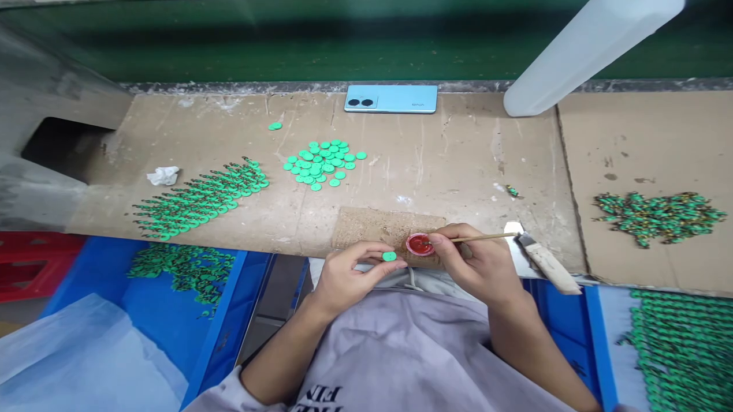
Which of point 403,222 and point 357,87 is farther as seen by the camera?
point 357,87

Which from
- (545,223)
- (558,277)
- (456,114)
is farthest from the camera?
(456,114)

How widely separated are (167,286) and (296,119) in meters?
0.679

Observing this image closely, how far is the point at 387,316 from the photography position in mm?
311

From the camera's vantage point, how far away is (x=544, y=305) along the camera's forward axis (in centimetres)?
44.8

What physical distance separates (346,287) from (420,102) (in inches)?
15.79

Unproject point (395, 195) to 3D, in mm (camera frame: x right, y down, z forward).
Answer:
(46, -21, 297)

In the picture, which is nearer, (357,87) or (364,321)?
(364,321)

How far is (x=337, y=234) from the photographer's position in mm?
280

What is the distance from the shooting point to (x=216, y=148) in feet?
1.082

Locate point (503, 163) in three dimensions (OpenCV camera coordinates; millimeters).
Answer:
(216, -89, 303)

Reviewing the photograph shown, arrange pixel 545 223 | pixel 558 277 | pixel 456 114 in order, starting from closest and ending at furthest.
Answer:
1. pixel 558 277
2. pixel 545 223
3. pixel 456 114

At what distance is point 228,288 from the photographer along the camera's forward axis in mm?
369

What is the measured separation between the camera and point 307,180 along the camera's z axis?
0.305m

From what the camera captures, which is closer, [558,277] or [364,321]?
[558,277]

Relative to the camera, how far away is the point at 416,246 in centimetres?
27.1

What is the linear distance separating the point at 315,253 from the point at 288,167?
19.7cm

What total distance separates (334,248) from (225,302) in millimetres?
314

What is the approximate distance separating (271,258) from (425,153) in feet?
1.660

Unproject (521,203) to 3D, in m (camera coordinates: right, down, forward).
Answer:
(0.230, -0.004, 0.288)

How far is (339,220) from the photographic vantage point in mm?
288

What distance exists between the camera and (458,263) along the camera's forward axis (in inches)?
7.65

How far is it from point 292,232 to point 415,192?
21.6cm
